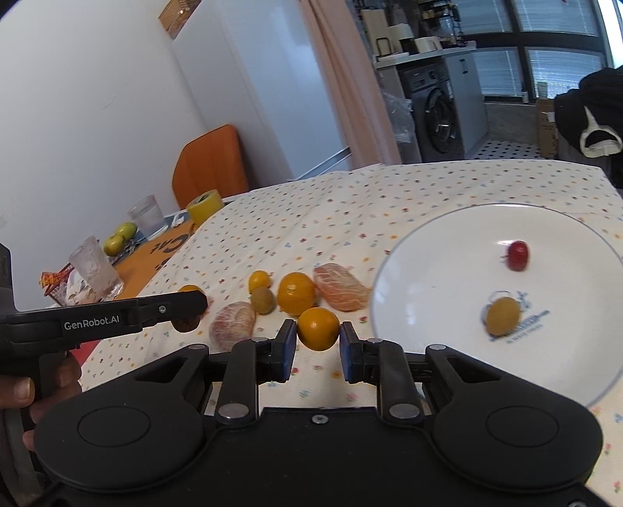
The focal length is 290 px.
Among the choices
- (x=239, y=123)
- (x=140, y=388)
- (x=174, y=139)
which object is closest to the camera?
(x=140, y=388)

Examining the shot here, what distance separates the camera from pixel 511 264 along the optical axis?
206 millimetres

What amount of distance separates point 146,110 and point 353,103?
953 millimetres

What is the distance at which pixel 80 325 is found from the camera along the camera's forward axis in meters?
0.11

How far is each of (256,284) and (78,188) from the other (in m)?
1.21

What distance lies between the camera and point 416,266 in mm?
235

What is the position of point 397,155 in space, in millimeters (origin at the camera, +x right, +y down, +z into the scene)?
(364, -489, 1289)

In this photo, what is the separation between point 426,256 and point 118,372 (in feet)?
1.27

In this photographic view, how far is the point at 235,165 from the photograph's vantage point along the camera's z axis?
3.418 ft

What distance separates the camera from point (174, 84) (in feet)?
3.59

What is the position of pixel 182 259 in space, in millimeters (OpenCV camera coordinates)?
(-224, 3, 435)

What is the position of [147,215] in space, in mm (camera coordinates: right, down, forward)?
(-449, -111, 651)

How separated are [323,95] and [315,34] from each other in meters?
0.28

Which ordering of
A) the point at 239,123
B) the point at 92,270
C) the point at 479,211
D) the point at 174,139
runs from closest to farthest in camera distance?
1. the point at 479,211
2. the point at 92,270
3. the point at 239,123
4. the point at 174,139

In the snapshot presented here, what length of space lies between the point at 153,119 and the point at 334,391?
1.41 metres

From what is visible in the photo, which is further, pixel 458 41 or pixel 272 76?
pixel 458 41

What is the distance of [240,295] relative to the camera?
0.33m

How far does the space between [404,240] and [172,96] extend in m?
1.40

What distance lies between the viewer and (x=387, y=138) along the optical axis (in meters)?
1.22

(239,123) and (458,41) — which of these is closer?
(239,123)

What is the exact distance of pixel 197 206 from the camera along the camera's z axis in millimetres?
563

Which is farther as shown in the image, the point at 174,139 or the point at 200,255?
the point at 174,139

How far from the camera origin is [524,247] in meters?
0.20
